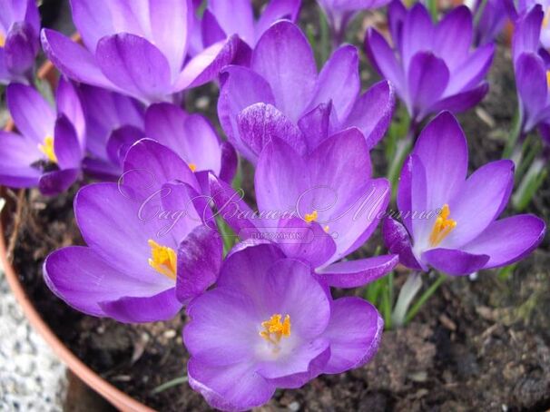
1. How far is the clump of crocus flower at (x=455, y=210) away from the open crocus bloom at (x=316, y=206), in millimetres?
51
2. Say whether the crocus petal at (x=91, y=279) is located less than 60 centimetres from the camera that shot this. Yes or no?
Yes.
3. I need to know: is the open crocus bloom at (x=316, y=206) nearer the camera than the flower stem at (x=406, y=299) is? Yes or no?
Yes.
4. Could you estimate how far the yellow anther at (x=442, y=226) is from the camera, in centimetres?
31.5
